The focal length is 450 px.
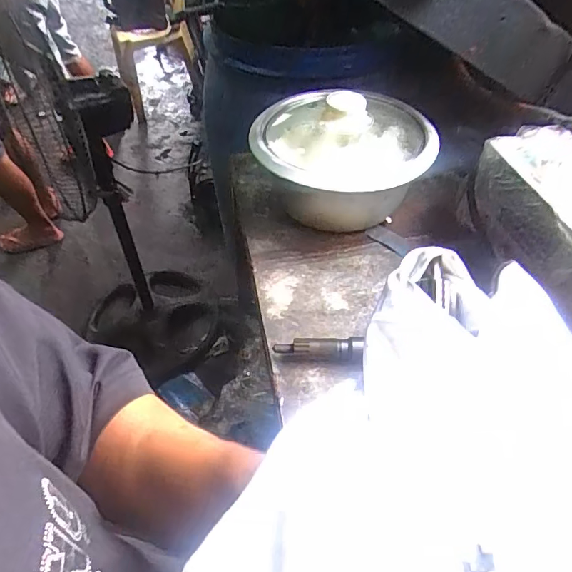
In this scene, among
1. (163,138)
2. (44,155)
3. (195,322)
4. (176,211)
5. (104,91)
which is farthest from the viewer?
(163,138)

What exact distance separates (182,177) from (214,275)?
79.7cm

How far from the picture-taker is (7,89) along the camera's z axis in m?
1.237

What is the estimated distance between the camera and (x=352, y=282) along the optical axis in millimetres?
520

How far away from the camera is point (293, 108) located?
1.945ft

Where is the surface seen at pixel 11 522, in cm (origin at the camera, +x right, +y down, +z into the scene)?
(-9.7, 8.3, 15.8)

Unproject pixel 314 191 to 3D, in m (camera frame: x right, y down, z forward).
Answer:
(0.031, -0.103, 0.489)

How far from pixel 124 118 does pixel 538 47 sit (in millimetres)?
921

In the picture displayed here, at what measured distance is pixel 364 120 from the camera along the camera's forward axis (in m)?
0.539

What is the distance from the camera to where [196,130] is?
267.0cm

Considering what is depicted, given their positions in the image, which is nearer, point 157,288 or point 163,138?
point 157,288

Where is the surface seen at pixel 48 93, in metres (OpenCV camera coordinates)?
(-0.521, -0.421, 0.983)

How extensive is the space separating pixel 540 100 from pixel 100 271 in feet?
5.658

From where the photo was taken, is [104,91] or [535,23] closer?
[535,23]

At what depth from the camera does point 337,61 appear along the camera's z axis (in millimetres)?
926

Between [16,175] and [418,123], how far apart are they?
1697 mm

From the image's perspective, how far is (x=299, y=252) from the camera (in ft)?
1.809

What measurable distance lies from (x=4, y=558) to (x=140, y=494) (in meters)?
0.114

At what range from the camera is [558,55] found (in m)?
0.523

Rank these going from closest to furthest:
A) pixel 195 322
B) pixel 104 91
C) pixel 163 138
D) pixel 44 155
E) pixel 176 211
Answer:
1. pixel 104 91
2. pixel 44 155
3. pixel 195 322
4. pixel 176 211
5. pixel 163 138

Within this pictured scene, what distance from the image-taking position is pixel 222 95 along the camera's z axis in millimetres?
1074

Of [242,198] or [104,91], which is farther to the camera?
[104,91]

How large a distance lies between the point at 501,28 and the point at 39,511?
1.904 feet
